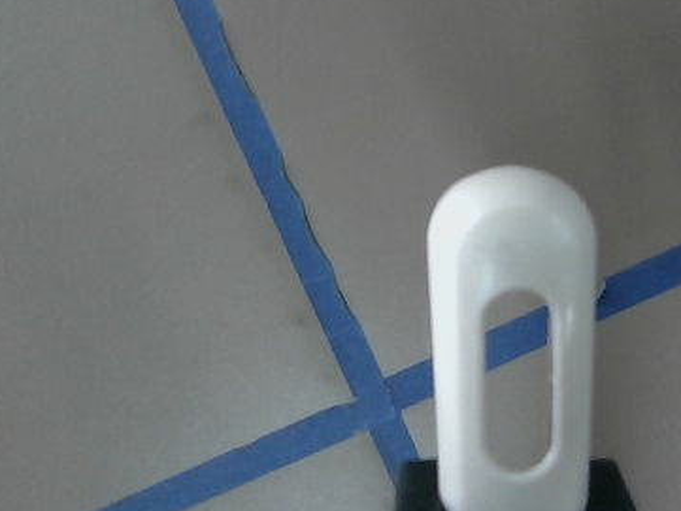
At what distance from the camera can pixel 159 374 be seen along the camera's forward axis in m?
0.26

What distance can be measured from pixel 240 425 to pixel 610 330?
4.17 inches

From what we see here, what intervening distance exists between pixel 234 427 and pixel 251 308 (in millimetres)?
34

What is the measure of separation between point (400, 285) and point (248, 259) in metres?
0.04

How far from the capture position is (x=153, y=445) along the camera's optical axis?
10.22 inches

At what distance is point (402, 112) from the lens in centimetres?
23.8

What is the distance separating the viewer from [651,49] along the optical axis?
8.75 inches

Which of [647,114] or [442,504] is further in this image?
[647,114]

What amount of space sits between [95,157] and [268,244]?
56mm

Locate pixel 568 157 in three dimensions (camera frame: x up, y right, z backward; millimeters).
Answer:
(26, 61, -229)

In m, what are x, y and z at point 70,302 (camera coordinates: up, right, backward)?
(-0.013, -0.076, -0.262)

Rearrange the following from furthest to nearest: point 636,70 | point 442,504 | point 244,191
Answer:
1. point 244,191
2. point 636,70
3. point 442,504

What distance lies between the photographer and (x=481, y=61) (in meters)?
0.23

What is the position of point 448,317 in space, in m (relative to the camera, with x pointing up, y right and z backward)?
(-0.010, 0.017, -0.140)

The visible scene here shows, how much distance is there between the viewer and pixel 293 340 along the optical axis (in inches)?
9.79

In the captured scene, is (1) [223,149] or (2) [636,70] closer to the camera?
(2) [636,70]

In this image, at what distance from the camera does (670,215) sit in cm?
22.5

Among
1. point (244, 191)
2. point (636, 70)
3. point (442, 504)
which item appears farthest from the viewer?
point (244, 191)

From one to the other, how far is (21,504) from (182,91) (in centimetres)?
12.8

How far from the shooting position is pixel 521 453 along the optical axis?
0.778 feet

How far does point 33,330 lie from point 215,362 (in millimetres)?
55

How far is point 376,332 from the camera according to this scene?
0.24 meters

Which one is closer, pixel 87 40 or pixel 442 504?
pixel 442 504
